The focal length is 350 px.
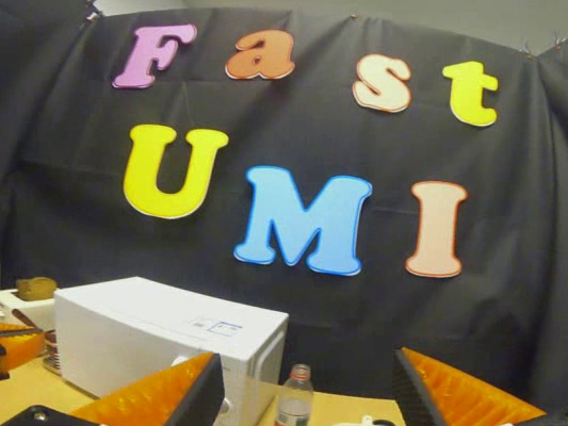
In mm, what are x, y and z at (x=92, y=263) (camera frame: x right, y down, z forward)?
(-636, 186, 998)

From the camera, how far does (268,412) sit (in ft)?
1.990

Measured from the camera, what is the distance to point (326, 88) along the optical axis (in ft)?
3.107

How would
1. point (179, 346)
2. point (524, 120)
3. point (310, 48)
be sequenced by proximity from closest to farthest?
point (179, 346), point (524, 120), point (310, 48)

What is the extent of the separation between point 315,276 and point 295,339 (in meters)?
0.207

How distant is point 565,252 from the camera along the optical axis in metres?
0.632

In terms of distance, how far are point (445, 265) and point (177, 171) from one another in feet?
2.709

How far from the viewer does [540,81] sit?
0.771 m

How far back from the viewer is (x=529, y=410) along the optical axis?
0.243 feet

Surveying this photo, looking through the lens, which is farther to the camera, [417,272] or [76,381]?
[417,272]

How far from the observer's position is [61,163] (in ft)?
3.394

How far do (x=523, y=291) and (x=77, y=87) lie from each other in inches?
66.71

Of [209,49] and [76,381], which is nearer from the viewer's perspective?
[76,381]

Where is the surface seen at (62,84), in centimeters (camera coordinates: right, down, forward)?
(-90.3, -58.2, 108.4)

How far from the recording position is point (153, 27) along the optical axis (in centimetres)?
109.6

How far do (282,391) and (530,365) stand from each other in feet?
2.309

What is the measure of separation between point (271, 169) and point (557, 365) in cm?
97.4

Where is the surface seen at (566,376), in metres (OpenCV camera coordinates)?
(0.663, 0.447, 0.519)

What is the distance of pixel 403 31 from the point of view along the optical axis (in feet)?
3.033

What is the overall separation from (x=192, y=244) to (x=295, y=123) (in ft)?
1.624

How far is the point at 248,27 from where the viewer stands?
3.391 ft

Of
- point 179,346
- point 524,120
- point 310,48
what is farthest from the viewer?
point 310,48

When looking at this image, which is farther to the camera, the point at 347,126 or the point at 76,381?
the point at 347,126
